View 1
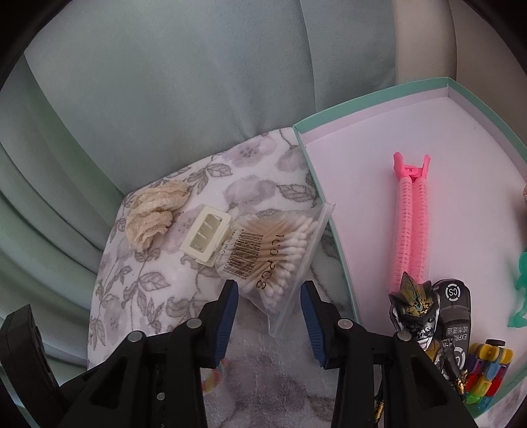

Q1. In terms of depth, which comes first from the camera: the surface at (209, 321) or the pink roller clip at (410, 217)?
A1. the surface at (209, 321)

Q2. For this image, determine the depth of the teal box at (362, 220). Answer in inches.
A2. 5.8 in

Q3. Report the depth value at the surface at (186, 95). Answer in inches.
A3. 7.8 in

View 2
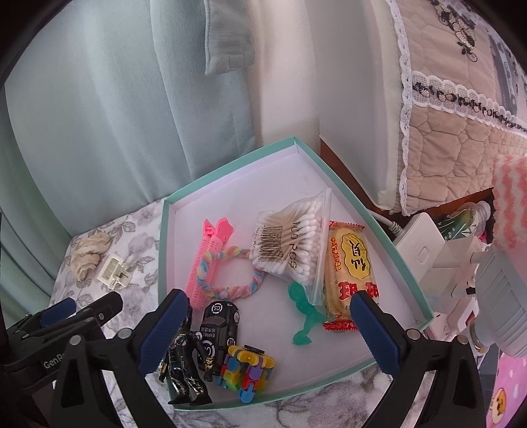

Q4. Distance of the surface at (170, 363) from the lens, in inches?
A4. 5.0 in

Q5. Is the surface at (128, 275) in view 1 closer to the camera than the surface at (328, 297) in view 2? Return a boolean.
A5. false

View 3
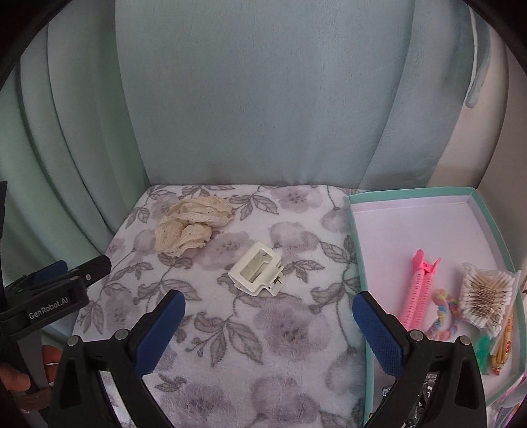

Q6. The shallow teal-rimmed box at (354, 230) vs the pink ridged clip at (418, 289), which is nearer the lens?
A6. the pink ridged clip

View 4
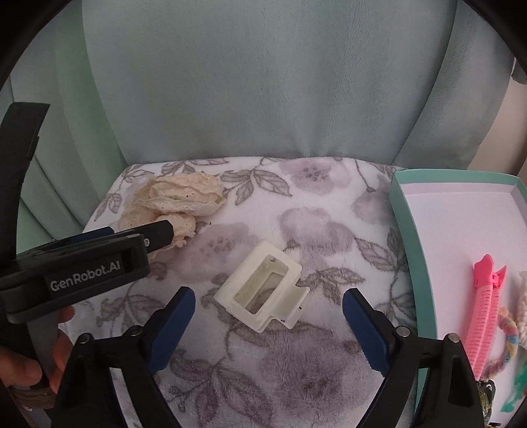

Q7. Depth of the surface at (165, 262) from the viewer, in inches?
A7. 6.5 in

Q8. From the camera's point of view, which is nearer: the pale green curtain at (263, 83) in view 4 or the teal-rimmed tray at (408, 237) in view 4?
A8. the teal-rimmed tray

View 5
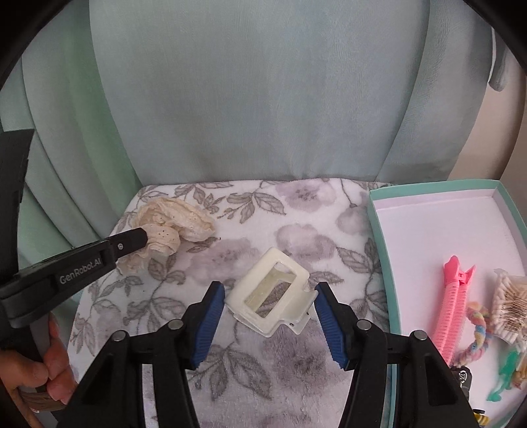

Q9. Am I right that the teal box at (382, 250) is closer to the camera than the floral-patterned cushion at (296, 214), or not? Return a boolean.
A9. true

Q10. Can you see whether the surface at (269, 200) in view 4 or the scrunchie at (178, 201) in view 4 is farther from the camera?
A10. the surface at (269, 200) in view 4

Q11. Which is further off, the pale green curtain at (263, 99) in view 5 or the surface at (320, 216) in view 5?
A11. the surface at (320, 216) in view 5

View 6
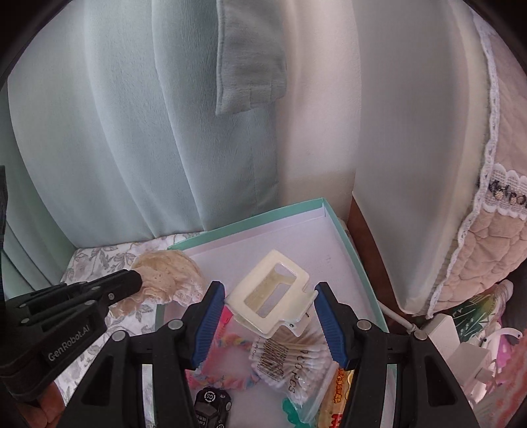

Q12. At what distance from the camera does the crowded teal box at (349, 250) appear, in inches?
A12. 7.7 in

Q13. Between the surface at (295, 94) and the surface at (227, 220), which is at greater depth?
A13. the surface at (227, 220)

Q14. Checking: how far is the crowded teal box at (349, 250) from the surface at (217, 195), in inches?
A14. 7.4 in

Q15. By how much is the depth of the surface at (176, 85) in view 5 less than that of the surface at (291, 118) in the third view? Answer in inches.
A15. 2.4 in

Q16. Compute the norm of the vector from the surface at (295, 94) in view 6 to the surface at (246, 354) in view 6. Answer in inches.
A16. 11.9 in

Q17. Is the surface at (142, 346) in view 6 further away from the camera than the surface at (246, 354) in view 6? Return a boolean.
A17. false

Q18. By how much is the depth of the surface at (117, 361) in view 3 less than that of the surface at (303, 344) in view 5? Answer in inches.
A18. 4.1 in

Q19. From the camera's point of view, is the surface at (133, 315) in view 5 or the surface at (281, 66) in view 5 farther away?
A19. the surface at (133, 315) in view 5

